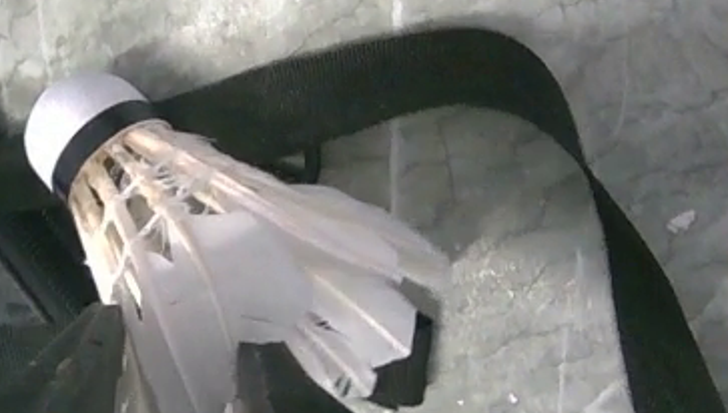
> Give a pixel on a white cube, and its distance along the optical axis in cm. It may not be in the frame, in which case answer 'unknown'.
unknown
